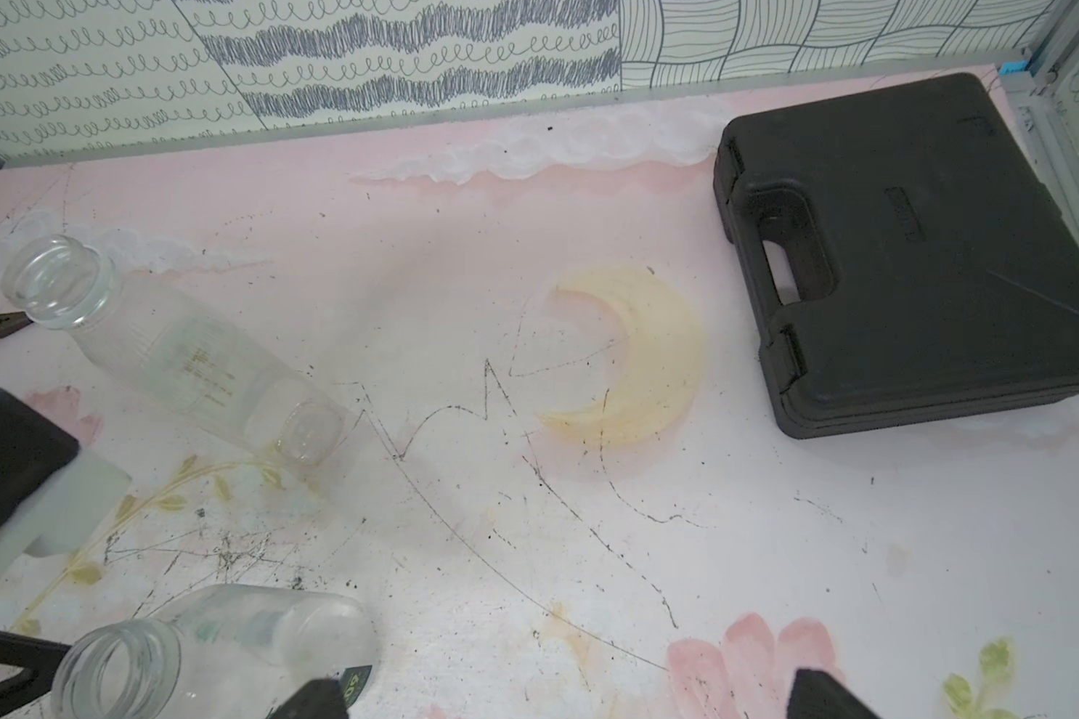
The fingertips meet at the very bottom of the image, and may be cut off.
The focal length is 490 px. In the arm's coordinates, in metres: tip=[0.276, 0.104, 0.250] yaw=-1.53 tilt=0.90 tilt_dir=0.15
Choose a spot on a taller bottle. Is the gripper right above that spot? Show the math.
Taller bottle: at (173, 351)
Where the gripper would land: (611, 676)
Gap right in the picture ≈ -0.224 m
Gap up in the picture ≈ 0.145 m
Picture right, in the arm's axes = (cos(yaw), sin(yaw)) = (cos(-1.53), sin(-1.53)) = (0.041, -0.999)
Picture up, in the arm's axes = (-sin(yaw), cos(yaw)) = (0.999, 0.041)
Move = gap right × picture right + gap up × picture up = -0.224 × (0.041, -0.999) + 0.145 × (0.999, 0.041) = (0.136, 0.230) m
Goal = tip + move = (0.276, 0.104) + (0.136, 0.230) = (0.412, 0.334) m
Length of the move = √(0.136² + 0.230²) = 0.267 m
Lined up (within 0.02 m)? 0.267 ≥ 0.02, so no
